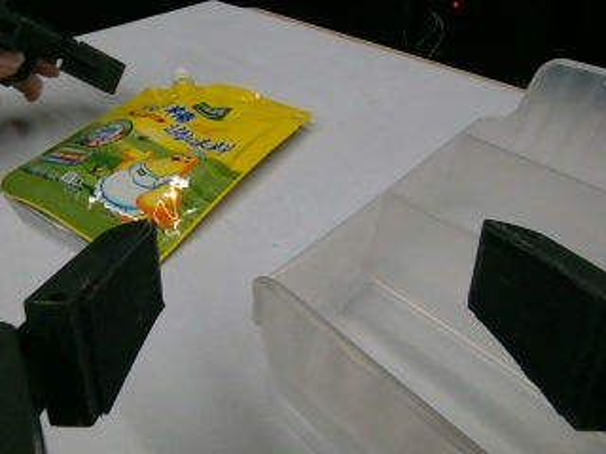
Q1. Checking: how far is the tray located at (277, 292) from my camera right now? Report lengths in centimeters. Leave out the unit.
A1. 11.7

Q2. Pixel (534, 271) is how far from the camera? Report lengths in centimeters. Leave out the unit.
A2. 8.4

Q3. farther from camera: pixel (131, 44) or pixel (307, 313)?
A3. pixel (131, 44)

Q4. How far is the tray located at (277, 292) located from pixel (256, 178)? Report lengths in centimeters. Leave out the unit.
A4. 19.7

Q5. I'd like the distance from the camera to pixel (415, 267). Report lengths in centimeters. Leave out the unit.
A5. 20.9

